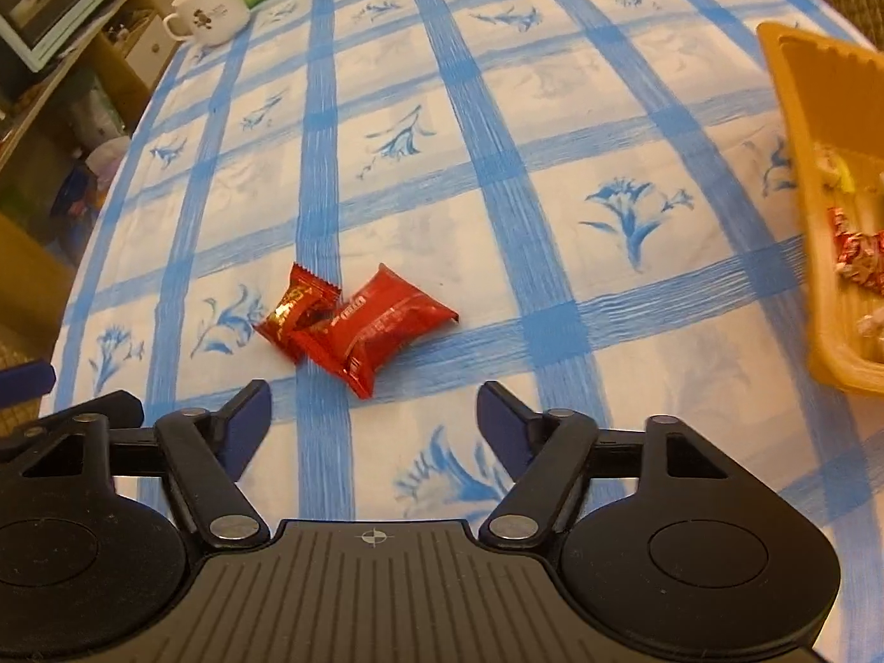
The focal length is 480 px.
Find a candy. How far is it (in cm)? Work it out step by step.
Pixel: (309, 299)
Endpoints: (276, 346), (319, 277)
Size in pixels = √((319 − 276)² + (346 − 277)²) = 81 px
Real size ≈ 4.4 cm
Distance from the camera = focal length × real size / size in pixels = 480 × 4.4 / 81 = 26.1 cm
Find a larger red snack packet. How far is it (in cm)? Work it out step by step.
Pixel: (386, 313)
Endpoints: (326, 369), (417, 288)
Size in pixels = √((417 − 326)² + (369 − 288)²) = 122 px
Real size ≈ 5.7 cm
Distance from the camera = focal length × real size / size in pixels = 480 × 5.7 / 122 = 22.4 cm
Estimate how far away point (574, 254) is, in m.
0.225
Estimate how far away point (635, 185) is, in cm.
23.2
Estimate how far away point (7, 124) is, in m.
0.751
